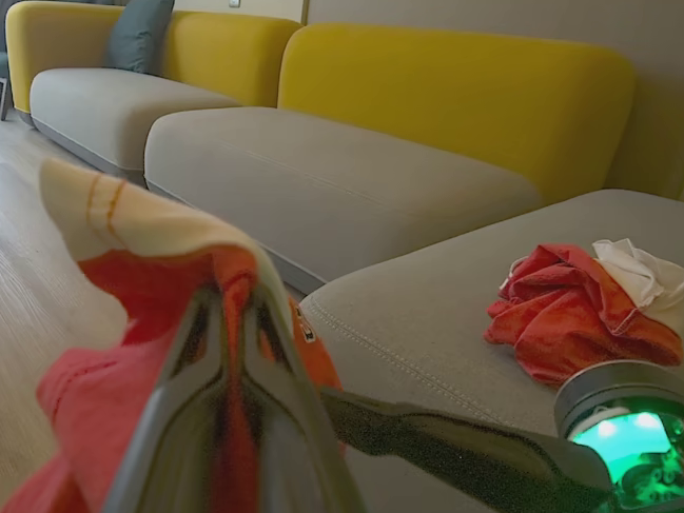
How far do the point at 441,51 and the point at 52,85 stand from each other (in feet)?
5.436

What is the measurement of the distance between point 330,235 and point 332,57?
85.0 centimetres

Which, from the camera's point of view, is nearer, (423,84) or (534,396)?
(534,396)

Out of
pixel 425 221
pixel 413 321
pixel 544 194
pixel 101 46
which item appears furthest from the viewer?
pixel 101 46

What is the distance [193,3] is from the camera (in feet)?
8.507

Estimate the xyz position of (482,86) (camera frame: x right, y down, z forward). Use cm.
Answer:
(35.8, -44.5, 140.6)

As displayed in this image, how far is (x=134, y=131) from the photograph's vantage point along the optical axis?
5.561 ft

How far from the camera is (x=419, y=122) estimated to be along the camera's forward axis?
1546mm

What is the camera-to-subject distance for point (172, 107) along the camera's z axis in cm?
174.3

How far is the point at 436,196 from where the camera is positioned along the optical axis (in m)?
1.097

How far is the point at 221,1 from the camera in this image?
2.445m

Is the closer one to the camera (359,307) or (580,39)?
(359,307)

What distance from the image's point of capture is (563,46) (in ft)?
4.218

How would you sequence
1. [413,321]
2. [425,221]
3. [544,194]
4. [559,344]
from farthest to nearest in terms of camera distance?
[544,194]
[425,221]
[413,321]
[559,344]

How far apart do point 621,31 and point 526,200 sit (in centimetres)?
54.2

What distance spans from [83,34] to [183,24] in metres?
0.573

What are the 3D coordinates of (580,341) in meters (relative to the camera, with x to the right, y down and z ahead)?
(0.216, 0.078, 0.524)

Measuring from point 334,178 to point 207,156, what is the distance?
45.0 centimetres

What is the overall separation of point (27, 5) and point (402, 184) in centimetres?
215.2

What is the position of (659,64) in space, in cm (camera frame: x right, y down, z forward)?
(76.9, -47.3, 137.4)

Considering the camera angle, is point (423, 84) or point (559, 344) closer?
point (559, 344)

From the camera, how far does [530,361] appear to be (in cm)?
54.1

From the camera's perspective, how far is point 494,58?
4.505 ft
